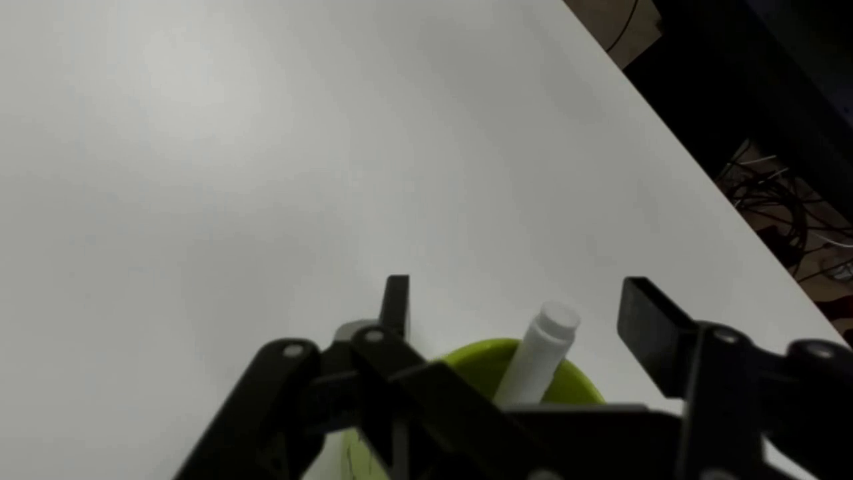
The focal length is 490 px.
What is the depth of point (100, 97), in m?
0.25
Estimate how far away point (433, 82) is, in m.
0.32
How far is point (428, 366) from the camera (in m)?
0.10
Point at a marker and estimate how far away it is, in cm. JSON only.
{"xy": [549, 337], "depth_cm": 14.9}
